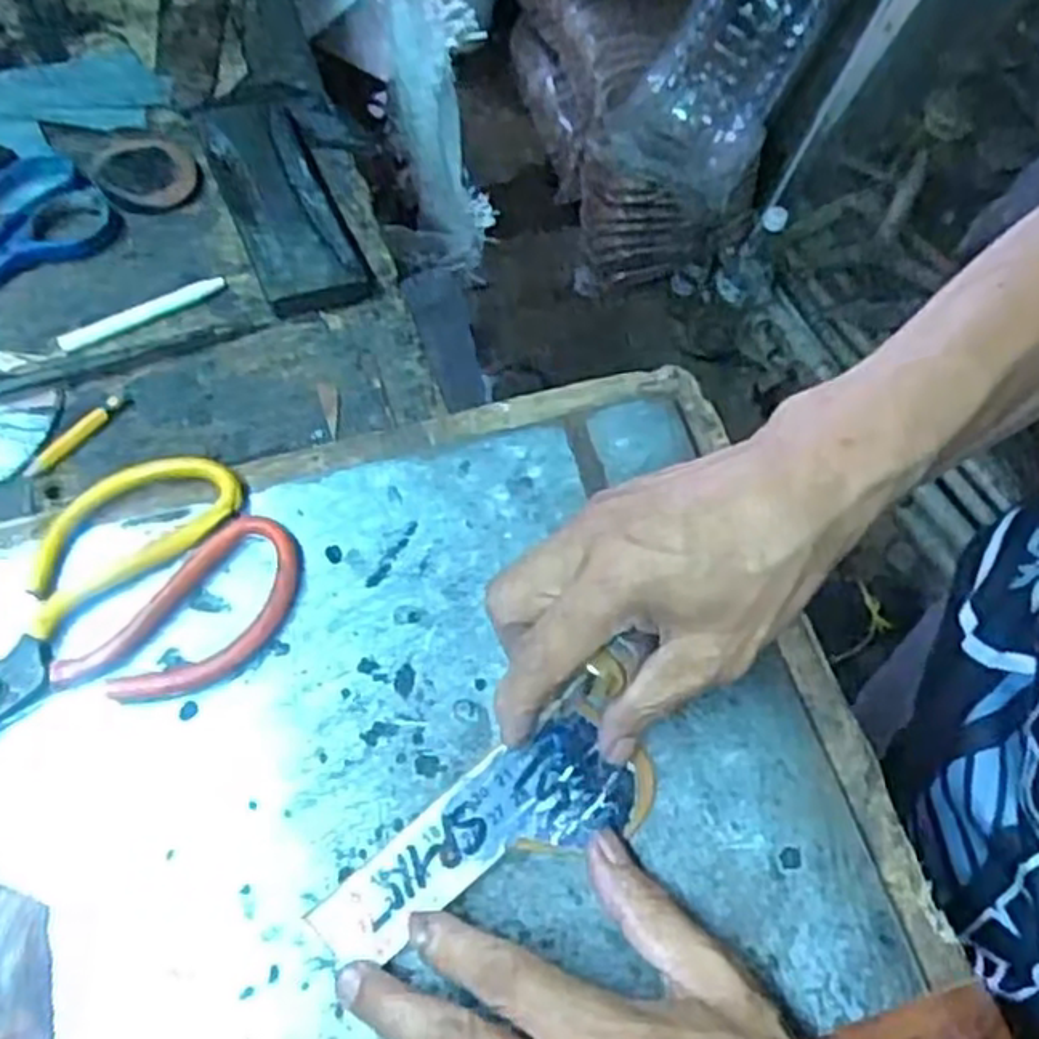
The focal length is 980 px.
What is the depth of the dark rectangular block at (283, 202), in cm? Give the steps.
Edges: (226, 98), (328, 310)
True size ~ 13.0 cm
Size in pixels = sqrt((328 - 226)**2 + (310 - 98)**2) = 235 px
Depth = focal length * true size / size in pixels = 980 * 13.0 / 235 = 54.2 cm
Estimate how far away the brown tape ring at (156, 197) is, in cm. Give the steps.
Edges: (90, 173), (202, 174)
True size ~ 6.3 cm
Size in pixels = sqrt((202 - 90)**2 + (174 - 173)**2) = 112 px
Depth = focal length * true size / size in pixels = 980 * 6.3 / 112 = 55.1 cm
